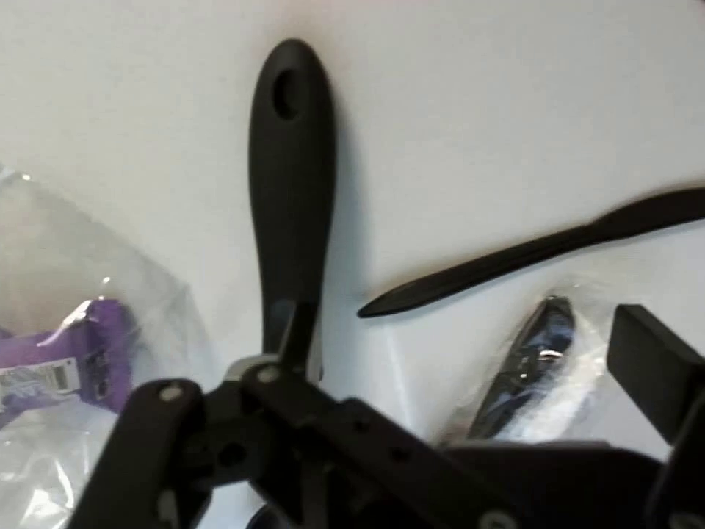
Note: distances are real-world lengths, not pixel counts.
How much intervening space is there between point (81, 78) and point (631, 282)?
22.6 cm

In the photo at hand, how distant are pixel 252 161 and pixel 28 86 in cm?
7.3

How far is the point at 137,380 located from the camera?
230 mm

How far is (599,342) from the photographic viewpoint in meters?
0.227

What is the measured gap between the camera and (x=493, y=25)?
173 millimetres

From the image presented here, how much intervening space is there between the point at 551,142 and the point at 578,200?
28mm

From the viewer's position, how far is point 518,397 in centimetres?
23.3

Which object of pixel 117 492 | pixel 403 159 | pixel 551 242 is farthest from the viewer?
pixel 551 242

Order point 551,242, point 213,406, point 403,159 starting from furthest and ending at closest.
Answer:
point 551,242
point 403,159
point 213,406

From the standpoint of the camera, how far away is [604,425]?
0.282m

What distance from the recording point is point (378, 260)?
21.7cm

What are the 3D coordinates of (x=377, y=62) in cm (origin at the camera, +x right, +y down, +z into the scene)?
(0.8, -6.6, 17.7)

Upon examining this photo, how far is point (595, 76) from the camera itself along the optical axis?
18.4cm

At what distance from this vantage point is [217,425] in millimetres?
111

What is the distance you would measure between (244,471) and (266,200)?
0.317ft

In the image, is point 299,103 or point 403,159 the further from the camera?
point 403,159

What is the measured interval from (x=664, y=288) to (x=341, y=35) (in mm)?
176

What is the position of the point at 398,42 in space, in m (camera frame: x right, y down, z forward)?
(0.015, -0.072, 0.174)

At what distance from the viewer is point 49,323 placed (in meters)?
0.220

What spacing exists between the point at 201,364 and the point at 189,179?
8.7 centimetres

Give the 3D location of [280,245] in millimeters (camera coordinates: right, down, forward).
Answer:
(-25, -7, 192)

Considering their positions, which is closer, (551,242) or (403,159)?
(403,159)
